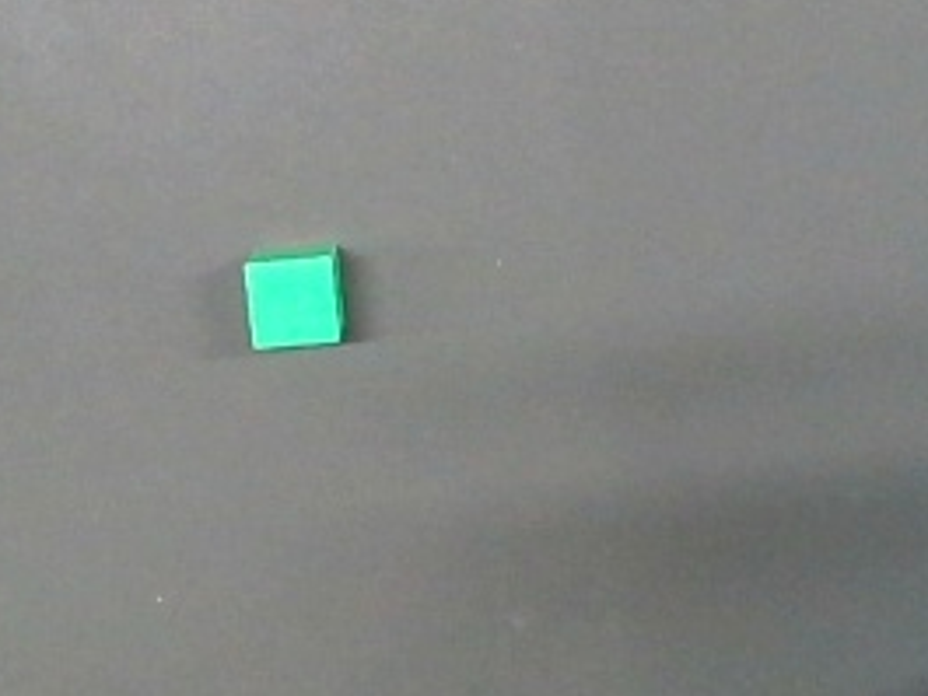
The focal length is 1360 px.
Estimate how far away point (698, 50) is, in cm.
55.3
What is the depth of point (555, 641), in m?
0.607
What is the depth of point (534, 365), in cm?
58.1
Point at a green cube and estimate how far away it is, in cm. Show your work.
Pixel: (295, 292)
Endpoints: (250, 302), (341, 296)
Span in the image = √((341 - 250)² + (302 - 296)²) = 91 px
True span ≈ 3.7 cm
Distance = focal length × true span / span in the image = 1360 × 3.7 / 91 = 55.3 cm
